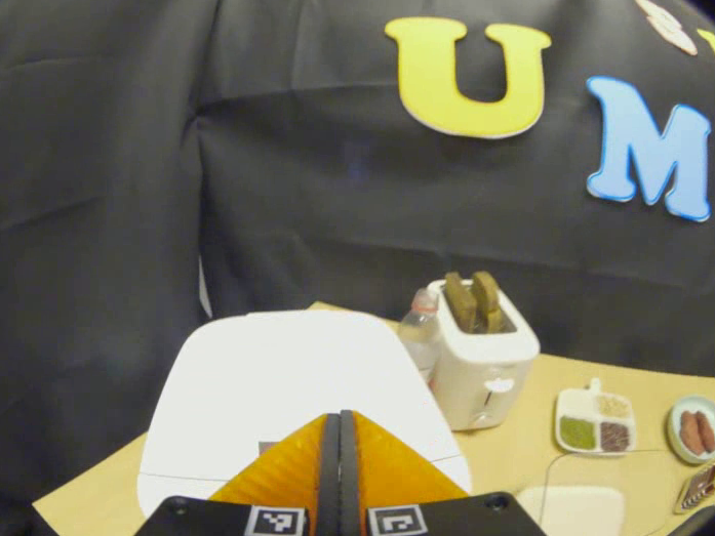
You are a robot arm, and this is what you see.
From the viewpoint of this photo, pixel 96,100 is 18.9 inches away.
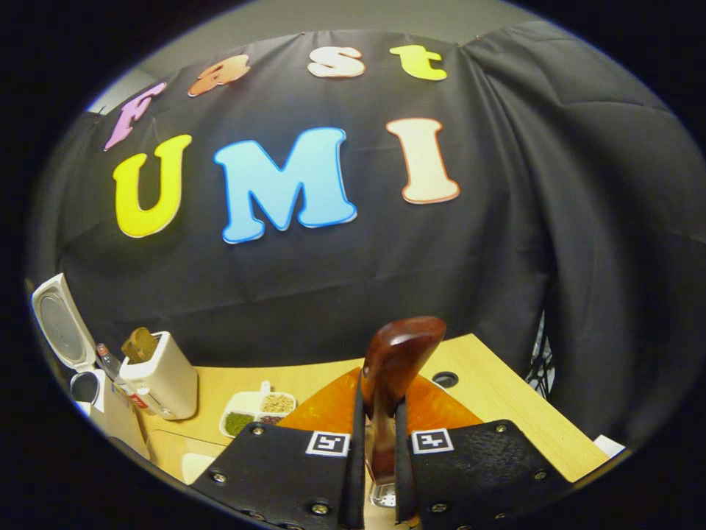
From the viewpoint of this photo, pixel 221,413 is 13.6 inches away.
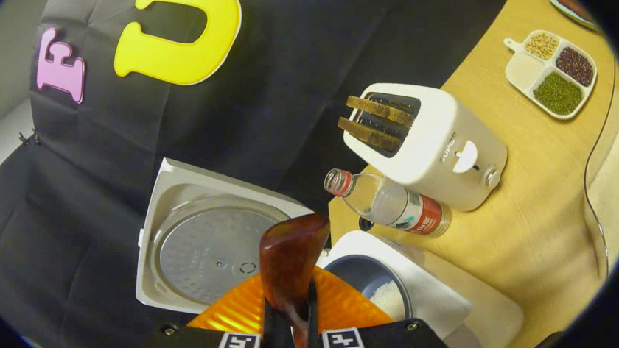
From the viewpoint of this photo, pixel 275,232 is 3.5 inches away.
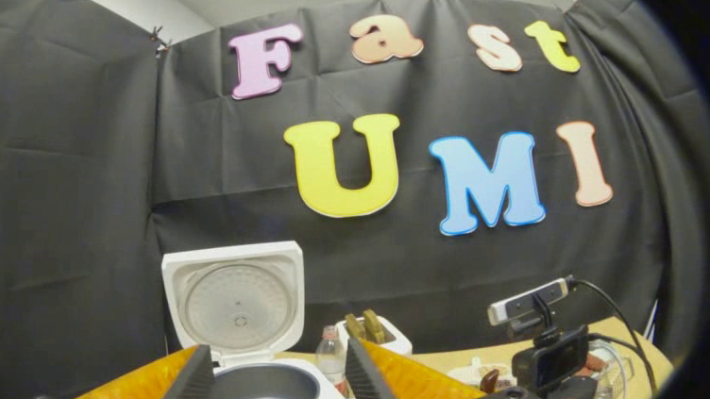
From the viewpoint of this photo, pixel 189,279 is 18.1 inches away.
